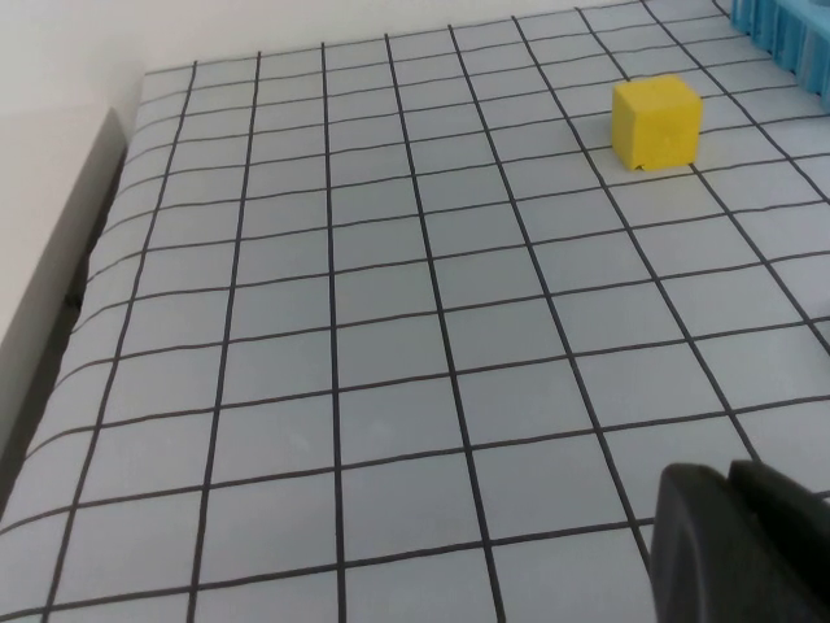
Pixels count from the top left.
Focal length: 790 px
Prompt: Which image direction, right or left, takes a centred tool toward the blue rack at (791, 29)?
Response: right

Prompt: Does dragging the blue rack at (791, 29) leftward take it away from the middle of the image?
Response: no

